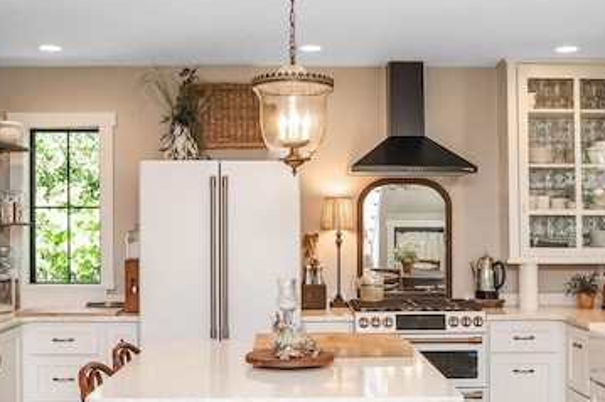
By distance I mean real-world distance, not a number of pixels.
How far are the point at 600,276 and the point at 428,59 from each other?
1878mm

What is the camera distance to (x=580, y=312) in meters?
5.06

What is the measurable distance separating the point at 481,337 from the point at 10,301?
2.94 m

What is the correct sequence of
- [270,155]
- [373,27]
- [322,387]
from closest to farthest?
[322,387] → [373,27] → [270,155]

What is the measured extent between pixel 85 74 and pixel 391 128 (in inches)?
82.3

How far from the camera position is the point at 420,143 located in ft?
17.4

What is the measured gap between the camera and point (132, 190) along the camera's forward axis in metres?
5.51

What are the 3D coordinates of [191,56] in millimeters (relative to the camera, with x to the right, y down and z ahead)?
(-708, -922, 5213)

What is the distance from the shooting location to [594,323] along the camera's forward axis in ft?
14.8

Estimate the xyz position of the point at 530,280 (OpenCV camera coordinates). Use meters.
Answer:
(1.46, 0.51, 5.24)

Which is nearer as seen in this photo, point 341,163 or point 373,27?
point 373,27

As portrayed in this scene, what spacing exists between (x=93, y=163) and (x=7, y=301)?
107cm

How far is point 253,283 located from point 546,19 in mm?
2204

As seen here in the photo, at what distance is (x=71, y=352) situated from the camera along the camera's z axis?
16.0ft

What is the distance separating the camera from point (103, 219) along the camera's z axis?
549 centimetres

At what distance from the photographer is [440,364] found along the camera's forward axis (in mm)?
4803

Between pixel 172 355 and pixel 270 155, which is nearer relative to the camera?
pixel 172 355

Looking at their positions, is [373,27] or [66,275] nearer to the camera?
[373,27]

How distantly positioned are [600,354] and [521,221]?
1.17 metres

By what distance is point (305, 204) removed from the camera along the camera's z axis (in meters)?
5.52

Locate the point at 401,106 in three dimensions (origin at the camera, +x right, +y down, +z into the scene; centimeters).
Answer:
(66, -62, 540)

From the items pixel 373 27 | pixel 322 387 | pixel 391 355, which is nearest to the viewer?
pixel 322 387

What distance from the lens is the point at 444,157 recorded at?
5176 mm
